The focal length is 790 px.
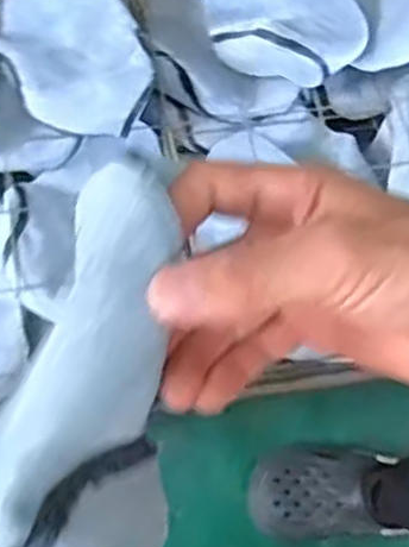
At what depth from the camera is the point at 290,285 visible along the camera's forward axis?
0.268 metres

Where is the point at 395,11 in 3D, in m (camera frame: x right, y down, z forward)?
(0.260, -0.357, 1.066)

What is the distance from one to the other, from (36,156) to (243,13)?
13.49 inches

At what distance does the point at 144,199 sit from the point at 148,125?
2.414 feet

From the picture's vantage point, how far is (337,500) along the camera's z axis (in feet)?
3.820

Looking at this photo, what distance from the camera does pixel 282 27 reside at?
3.283 ft

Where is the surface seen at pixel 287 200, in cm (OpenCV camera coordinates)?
(3.1, -2.8, 30.3)

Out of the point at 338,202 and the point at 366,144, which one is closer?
the point at 338,202

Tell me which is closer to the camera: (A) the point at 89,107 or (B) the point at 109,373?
(B) the point at 109,373

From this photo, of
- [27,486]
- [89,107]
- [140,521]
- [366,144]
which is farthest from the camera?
[366,144]

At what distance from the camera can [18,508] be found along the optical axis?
0.265 m

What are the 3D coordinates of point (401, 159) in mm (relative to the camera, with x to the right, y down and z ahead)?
(245, -142, 997)

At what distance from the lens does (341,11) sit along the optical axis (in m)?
1.057

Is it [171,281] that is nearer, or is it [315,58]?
[171,281]

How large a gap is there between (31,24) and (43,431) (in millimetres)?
840

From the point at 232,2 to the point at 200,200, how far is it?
2.681 feet

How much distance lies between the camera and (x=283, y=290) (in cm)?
26.9

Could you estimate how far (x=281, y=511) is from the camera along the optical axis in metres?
1.169

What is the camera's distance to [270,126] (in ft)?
3.400

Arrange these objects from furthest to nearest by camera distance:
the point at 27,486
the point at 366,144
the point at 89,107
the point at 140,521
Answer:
the point at 366,144
the point at 89,107
the point at 140,521
the point at 27,486

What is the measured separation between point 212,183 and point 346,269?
0.221 feet

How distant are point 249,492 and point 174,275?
3.206 feet

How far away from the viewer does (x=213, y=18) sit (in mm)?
1036
